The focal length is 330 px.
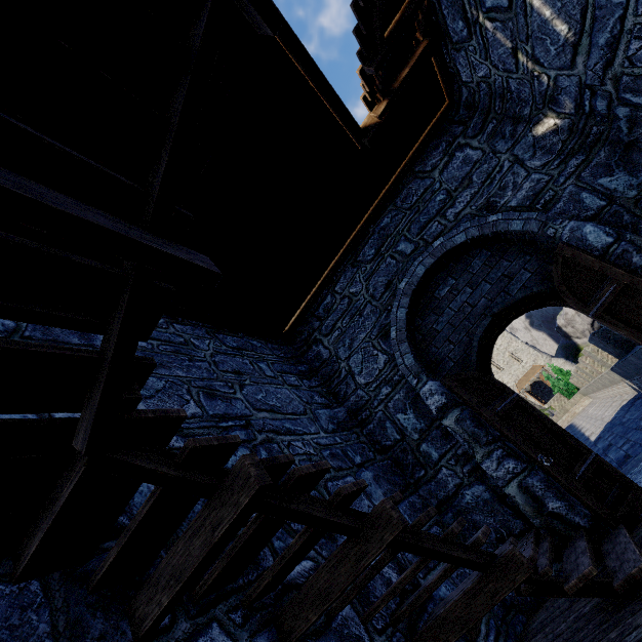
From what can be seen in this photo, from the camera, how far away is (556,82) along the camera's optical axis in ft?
15.1

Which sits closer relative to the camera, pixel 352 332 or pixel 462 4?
pixel 462 4

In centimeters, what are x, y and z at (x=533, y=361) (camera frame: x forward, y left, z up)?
(5687, -3676, -704)

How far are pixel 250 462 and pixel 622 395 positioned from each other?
18.5m

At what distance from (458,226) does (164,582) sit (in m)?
6.09

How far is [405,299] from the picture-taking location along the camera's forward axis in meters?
6.02

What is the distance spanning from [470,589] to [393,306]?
4.20m

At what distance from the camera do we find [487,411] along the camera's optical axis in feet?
15.8

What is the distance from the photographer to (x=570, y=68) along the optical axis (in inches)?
168

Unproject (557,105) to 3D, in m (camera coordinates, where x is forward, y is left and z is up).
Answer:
(4.93, -3.54, 3.22)

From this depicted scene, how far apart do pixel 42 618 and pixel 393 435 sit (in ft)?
16.0

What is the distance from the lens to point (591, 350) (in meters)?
12.1

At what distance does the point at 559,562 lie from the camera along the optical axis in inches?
165

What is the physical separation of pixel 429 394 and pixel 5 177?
535cm

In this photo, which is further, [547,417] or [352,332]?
[352,332]

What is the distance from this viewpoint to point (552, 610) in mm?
3792

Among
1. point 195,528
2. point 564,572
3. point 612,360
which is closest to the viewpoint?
point 195,528

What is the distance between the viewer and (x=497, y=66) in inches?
197

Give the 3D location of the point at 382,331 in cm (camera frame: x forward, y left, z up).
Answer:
(626, -117, -21)

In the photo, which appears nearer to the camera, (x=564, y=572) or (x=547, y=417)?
(x=564, y=572)

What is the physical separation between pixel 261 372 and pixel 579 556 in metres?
4.53

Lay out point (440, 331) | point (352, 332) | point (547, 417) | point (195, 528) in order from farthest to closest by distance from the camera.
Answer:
point (352, 332) → point (440, 331) → point (547, 417) → point (195, 528)

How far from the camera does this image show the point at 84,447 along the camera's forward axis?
1.41 meters
